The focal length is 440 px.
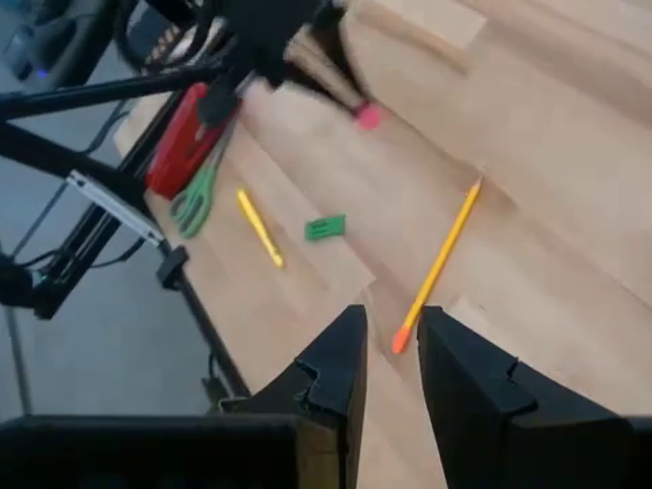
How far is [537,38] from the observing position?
41.3cm

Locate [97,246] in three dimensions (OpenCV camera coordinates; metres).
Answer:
(-0.378, 0.004, 0.752)

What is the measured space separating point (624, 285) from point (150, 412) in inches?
74.11

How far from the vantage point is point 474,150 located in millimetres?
420

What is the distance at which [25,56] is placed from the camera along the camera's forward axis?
949 mm

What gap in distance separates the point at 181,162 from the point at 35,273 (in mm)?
347

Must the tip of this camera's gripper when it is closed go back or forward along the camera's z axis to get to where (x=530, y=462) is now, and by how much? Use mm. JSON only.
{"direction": "back", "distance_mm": 54}

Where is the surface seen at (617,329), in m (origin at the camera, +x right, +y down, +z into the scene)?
(0.219, 0.064, 0.315)

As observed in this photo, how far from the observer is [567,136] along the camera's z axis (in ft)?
1.224

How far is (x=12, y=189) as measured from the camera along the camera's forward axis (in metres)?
3.330

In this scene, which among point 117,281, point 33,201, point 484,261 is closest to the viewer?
point 484,261

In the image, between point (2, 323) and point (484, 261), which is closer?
point (484, 261)

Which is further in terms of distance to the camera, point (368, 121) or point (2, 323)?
point (2, 323)

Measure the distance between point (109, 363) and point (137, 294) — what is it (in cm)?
34.0

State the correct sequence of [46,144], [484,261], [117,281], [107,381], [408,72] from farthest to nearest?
[117,281]
[107,381]
[46,144]
[408,72]
[484,261]

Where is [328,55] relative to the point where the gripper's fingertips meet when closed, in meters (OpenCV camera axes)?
(-0.016, -0.160, 0.220)

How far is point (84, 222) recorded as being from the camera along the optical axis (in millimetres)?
757

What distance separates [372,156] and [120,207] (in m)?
0.389

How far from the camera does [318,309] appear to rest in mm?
473

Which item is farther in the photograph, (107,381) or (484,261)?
(107,381)

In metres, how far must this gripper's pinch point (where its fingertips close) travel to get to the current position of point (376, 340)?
0.326

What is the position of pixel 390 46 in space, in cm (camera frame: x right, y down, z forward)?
(7.6, -23.2, 51.4)

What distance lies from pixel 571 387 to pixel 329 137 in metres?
0.365

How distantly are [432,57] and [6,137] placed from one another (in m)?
0.528

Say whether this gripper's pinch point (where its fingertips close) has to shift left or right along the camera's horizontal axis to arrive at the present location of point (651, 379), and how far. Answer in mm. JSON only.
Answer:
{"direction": "right", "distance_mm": 214}

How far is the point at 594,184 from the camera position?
0.350 meters

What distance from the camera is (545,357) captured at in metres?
0.337
